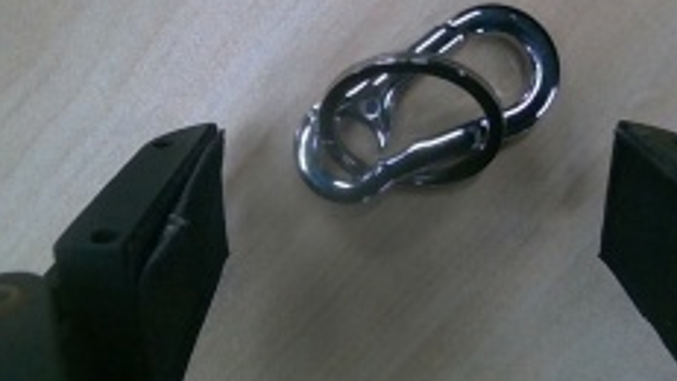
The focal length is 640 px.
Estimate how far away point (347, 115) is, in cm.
11.4
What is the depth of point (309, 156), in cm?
11.2
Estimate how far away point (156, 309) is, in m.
0.070
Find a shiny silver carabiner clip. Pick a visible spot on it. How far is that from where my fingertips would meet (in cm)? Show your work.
Where the fingertips would meet: at (409, 168), depth ≈ 11.4 cm
Shiny silver carabiner clip: at (444, 159), depth ≈ 11.1 cm
Forward = object depth - fingertip depth = 11.1 - 11.4 = -0.3 cm
Right of the fingertips ≈ 0.6 cm
Down from the fingertips ≈ -0.2 cm
Distance = √(forward² + right² + down²) = √((-0.3)² + 0.6² + (-0.2)²) = 0.7 cm
